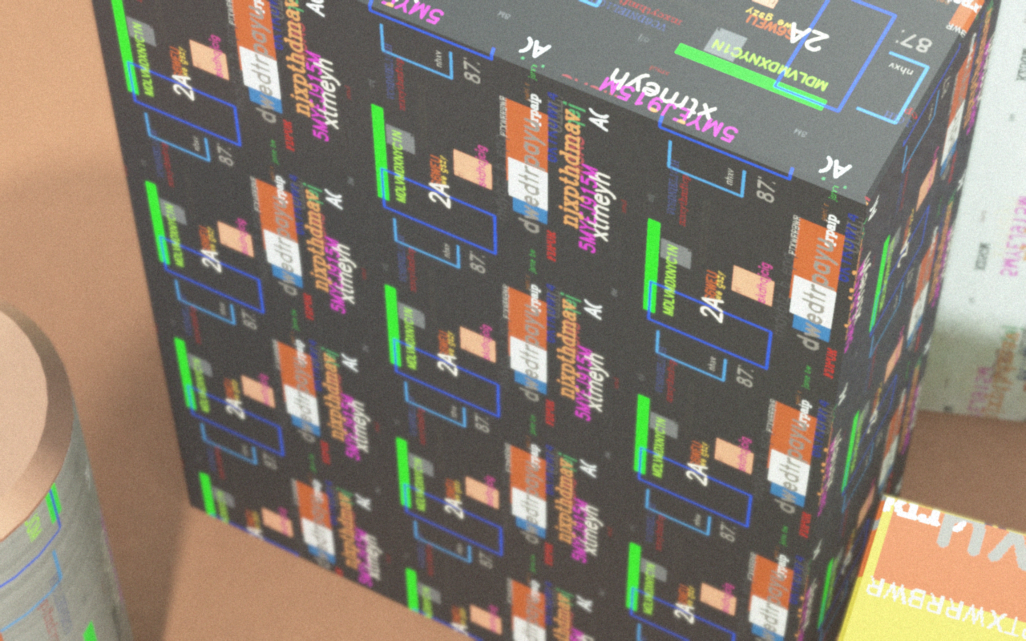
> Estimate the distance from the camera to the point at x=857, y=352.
~46.9 cm
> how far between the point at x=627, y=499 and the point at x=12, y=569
~11.6 cm
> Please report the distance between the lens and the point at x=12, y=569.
~49.6 cm
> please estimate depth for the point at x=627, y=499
~52.8 cm
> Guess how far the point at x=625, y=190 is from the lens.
~45.2 cm
